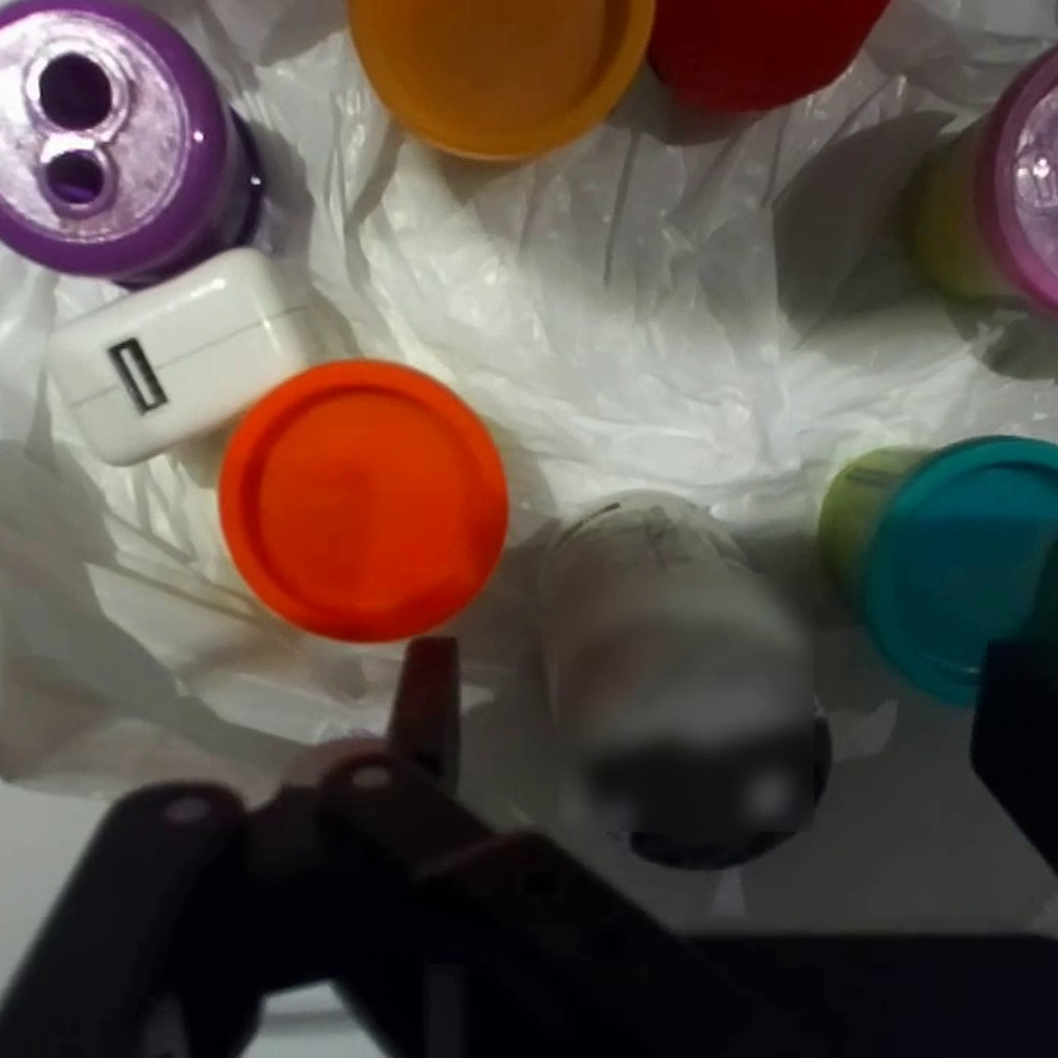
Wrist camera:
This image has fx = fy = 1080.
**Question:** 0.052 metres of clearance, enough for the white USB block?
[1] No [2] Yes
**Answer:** 2

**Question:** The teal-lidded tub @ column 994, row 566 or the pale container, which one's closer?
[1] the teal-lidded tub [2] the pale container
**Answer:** 2

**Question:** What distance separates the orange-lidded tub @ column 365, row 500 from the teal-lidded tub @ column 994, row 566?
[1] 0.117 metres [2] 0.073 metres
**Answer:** 1

